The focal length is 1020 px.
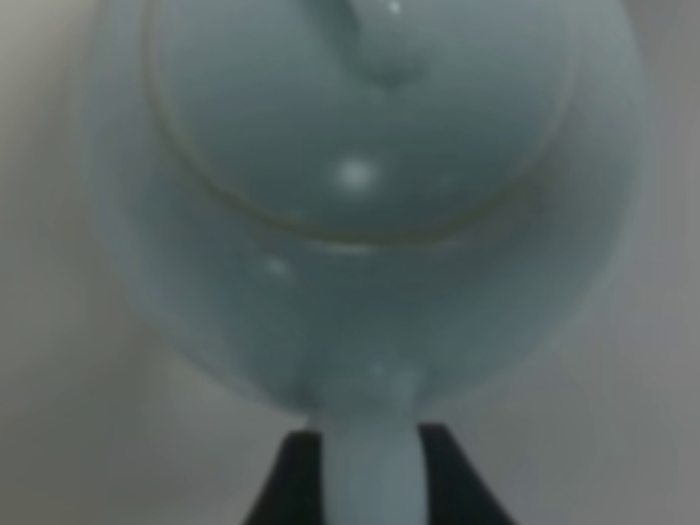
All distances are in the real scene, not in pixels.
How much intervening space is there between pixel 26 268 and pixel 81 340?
26mm

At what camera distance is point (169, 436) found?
272mm

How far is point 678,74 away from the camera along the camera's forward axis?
33.5 cm

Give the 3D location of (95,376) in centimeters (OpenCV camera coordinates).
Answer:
(-6.0, 2.7, 24.4)

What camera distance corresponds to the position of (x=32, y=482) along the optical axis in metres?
0.244

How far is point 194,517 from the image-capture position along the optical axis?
293 mm

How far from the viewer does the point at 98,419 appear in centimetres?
25.1

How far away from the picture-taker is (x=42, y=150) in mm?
207

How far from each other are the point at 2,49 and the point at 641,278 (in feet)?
0.709

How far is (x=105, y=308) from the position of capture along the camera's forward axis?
0.237 m

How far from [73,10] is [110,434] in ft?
0.355

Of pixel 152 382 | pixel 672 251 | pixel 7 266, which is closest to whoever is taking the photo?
pixel 7 266

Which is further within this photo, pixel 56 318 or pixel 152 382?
pixel 152 382

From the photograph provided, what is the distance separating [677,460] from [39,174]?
0.702 feet

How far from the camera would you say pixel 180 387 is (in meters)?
0.267

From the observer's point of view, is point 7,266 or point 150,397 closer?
point 7,266

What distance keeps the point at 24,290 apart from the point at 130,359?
0.128ft

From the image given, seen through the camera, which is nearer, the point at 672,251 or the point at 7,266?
the point at 7,266

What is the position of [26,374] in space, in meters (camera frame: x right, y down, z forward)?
(-0.072, 0.025, 0.229)

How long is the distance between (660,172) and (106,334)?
0.188 m

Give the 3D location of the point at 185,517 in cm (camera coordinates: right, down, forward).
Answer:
(-4.6, 7.1, 29.1)

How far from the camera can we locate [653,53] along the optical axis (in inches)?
13.33

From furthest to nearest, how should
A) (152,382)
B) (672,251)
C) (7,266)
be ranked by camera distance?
1. (672,251)
2. (152,382)
3. (7,266)
